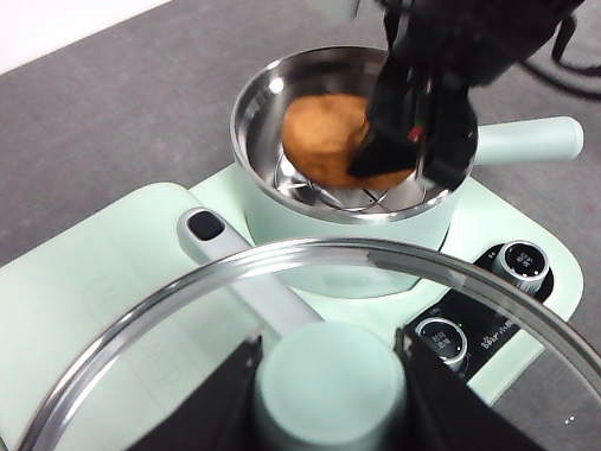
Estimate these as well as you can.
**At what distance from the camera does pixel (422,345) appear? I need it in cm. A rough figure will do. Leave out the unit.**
11

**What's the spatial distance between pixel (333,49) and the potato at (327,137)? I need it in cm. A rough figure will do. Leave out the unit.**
9

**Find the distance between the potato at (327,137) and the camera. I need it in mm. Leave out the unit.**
335

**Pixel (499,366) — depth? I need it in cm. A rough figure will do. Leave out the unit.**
33

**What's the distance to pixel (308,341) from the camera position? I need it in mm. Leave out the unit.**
110

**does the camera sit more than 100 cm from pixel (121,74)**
No.

